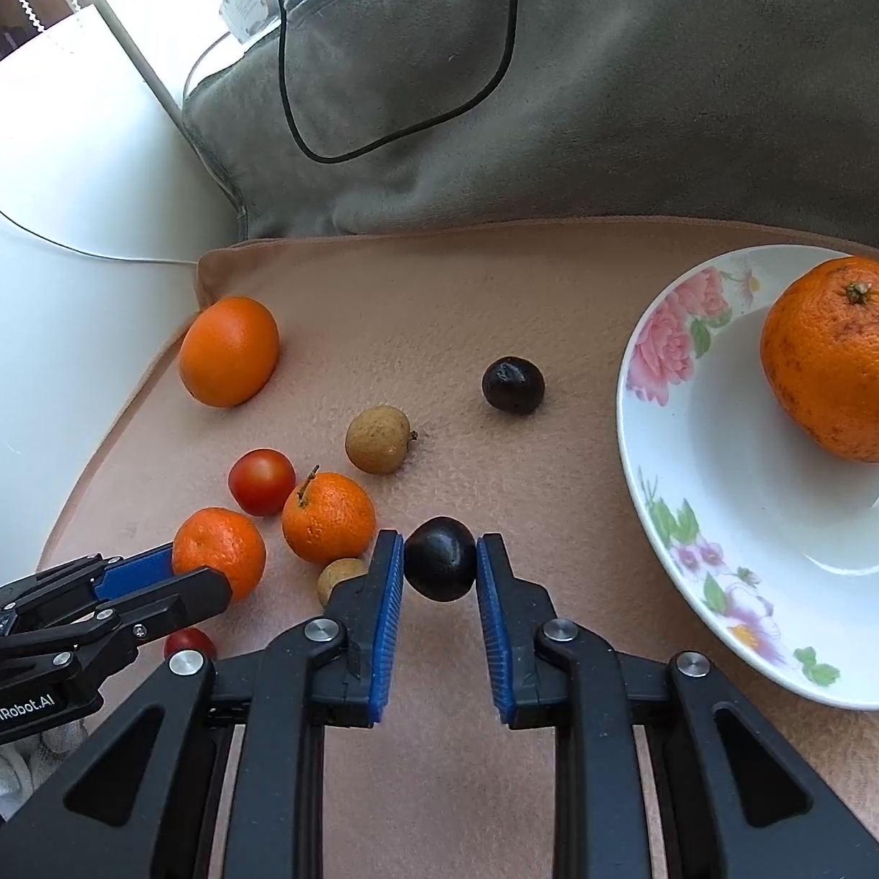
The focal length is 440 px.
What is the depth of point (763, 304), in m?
0.138
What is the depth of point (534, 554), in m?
0.144
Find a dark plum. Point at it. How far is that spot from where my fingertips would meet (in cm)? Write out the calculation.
Where the fingertips would meet: pixel (437, 556), depth ~ 12.9 cm
Dark plum: pixel (440, 559), depth ~ 11.6 cm
Forward = object depth - fingertip depth = 11.6 - 12.9 = -1.3 cm
Right of the fingertips ~ 0.1 cm
Down from the fingertips ~ -0.3 cm
Total distance = sqrt(forward**2 + right**2 + down**2) = sqrt((-1.3)**2 + 0.1**2 + (-0.3)**2) = 1.3 cm
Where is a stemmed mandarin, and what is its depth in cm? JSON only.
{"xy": [328, 516], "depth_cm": 15.6}
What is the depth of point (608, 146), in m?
0.165
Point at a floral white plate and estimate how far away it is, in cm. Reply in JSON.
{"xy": [791, 613], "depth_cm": 8.2}
